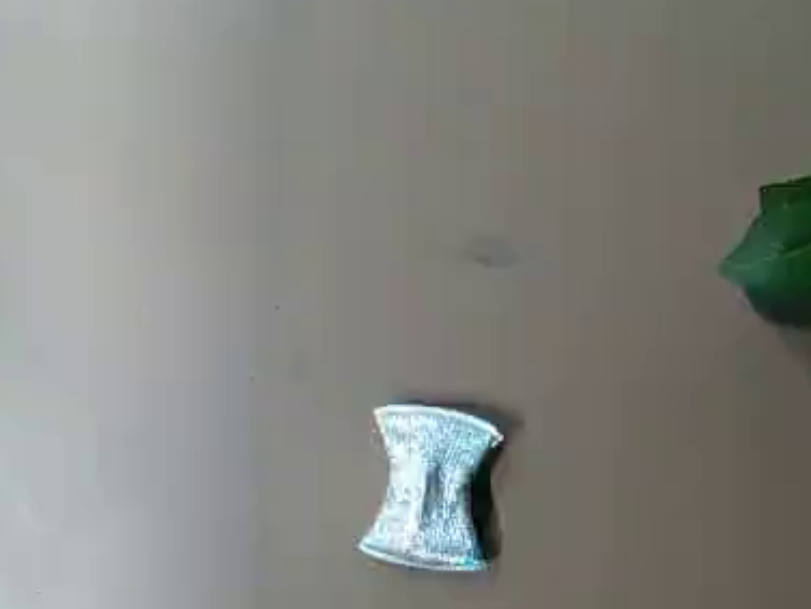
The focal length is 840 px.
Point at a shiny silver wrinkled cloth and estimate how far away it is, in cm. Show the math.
Position in the image: (439, 446)
Edges: (421, 566), (440, 408)
Span in the image = sqrt((440 - 421)**2 + (566 - 408)**2) = 159 px
True span ~ 11.7 cm
Distance from the camera = focal length * true span / span in the image = 840 * 11.7 / 159 = 61.8 cm
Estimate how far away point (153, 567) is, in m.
0.626
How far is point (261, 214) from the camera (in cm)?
60.4
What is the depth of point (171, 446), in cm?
61.9
